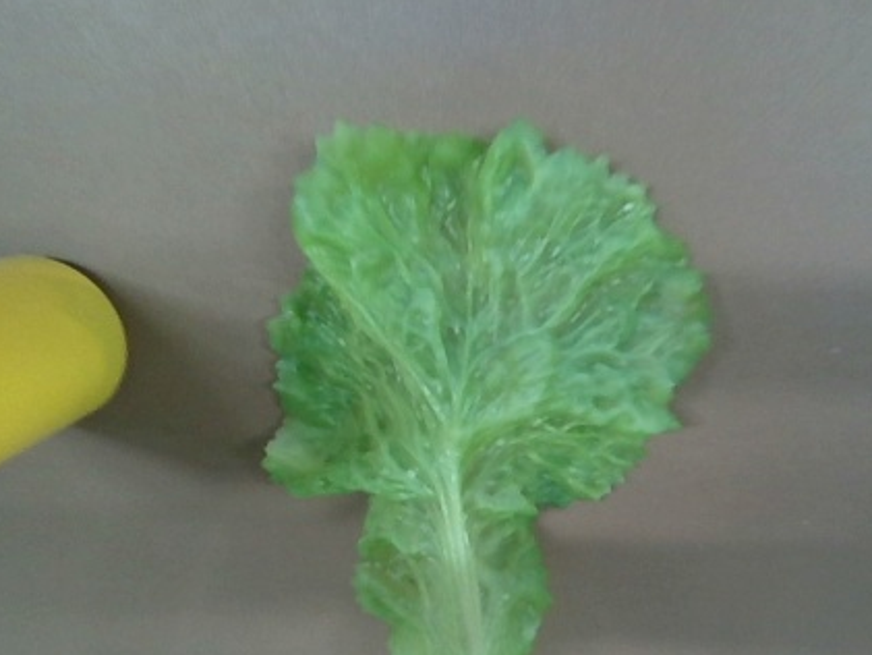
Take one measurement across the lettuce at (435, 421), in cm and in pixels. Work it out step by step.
Physical size: about 13.4 cm
Edges: (360, 599), (551, 151)
Apparent size = sqrt((551 - 360)^2 + (599 - 151)^2) = 487 px
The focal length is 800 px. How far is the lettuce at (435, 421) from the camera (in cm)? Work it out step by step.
Depth = focal length * physical size / apparent size = 800 * 13.4 / 487 = 22.0 cm
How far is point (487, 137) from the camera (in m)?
0.210
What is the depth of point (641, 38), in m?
0.202
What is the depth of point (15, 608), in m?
0.256
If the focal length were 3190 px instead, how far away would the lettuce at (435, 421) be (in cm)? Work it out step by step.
Depth = focal length * physical size / apparent size = 3190 * 13.4 / 487 = 87.8 cm
